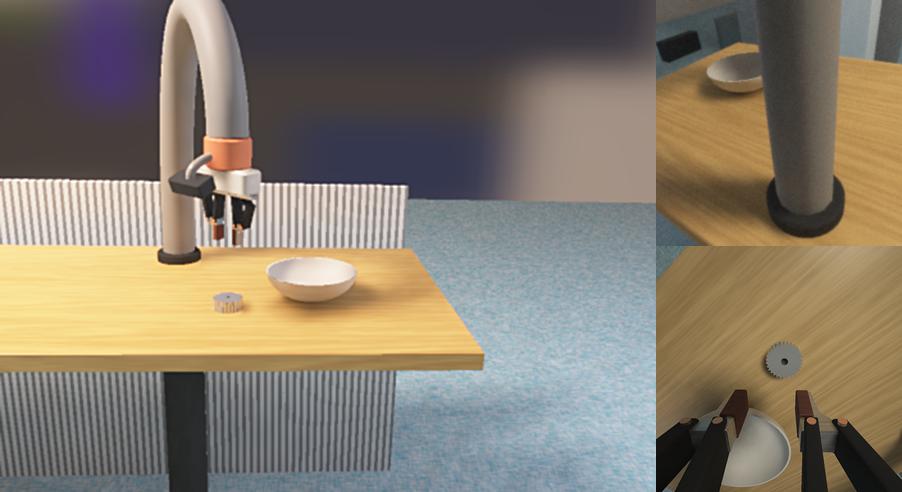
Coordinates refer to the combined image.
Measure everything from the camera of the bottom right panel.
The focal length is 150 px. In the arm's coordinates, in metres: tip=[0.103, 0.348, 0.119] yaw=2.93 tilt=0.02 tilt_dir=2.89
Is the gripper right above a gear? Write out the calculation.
Gear: at (784, 365)
Going straight down, the gripper lands at: (777, 356)
Error right in the picture ≈ 0.010 m
Error up in the picture ≈ -0.011 m
Picture right, in the arm's axes = (cos(yaw), sin(yaw)) = (cos(2.93), sin(2.93)) = (-0.978, 0.210)
Picture up, in the arm's axes = (-sin(yaw), cos(yaw)) = (-0.210, -0.978)
Move = error right × picture right + error up × picture up = 0.010 × (-0.978, 0.210) + (-0.011) × (-0.210, -0.978) = (-0.007, 0.013) m
Goal = tip + move = (0.103, 0.348) + (-0.007, 0.013) = (0.096, 0.361) m
Length of the move = √((-0.007)² + 0.013²) = 0.015 m
Lined up (within 0.02 m)? 0.015 < 0.02, so yes
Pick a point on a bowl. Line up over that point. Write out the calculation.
Bowl: at (757, 452)
Going straight down, the gripper lands at: (777, 356)
Error right in the picture ≈ -0.040 m
Error up in the picture ≈ -0.193 m
Picture right, in the arm's axes = (cos(yaw), sin(yaw)) = (cos(2.93), sin(2.93)) = (-0.978, 0.210)
Picture up, in the arm's axes = (-sin(yaw), cos(yaw)) = (-0.210, -0.978)
Move = error right × picture right + error up × picture up = -0.040 × (-0.978, 0.210) + (-0.193) × (-0.210, -0.978) = (0.080, 0.180) m
Goal = tip + move = (0.103, 0.348) + (0.080, 0.180) = (0.183, 0.528) m
Length of the move = √(0.080² + 0.180²) = 0.197 m
Lined up to begin with (within 0.02 m)? 0.197 ≥ 0.02, so no
